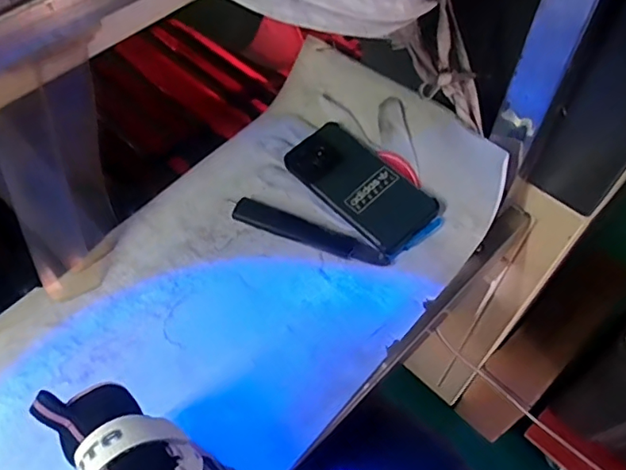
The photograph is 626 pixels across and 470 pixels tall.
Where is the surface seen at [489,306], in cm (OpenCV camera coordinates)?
(24.2, 9.7, 73.2)

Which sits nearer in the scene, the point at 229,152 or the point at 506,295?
the point at 229,152

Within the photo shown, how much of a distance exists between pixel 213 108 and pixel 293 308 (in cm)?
34.0

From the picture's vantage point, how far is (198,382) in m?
0.481

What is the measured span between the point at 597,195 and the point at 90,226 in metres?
0.485

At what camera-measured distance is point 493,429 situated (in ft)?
3.572

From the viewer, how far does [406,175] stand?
1.878ft

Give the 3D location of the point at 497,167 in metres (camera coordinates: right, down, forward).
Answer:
(0.172, -0.063, 0.500)

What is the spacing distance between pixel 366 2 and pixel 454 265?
28.9 centimetres

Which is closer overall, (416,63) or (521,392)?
(416,63)

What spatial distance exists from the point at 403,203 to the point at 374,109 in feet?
0.397

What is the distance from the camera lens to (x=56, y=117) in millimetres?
435

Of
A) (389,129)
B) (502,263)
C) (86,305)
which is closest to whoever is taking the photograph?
(86,305)

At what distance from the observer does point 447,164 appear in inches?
21.73

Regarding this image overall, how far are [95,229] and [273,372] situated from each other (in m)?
0.223

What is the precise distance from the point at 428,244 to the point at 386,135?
0.133 m

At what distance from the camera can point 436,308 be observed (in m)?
0.516

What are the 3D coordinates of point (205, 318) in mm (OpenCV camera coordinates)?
(-104, 81, 514)

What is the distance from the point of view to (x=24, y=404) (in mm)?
466

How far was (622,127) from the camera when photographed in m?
0.440

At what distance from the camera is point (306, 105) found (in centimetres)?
62.8

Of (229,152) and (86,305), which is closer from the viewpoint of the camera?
(86,305)

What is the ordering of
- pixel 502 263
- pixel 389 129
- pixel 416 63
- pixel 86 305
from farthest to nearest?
pixel 502 263 → pixel 389 129 → pixel 86 305 → pixel 416 63
